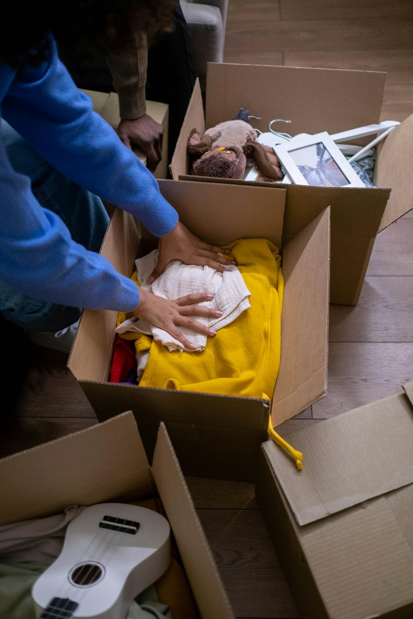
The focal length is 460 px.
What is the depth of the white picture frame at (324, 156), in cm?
108.9
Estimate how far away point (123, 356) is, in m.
0.869
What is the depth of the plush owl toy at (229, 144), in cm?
109.6
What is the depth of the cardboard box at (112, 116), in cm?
114.1
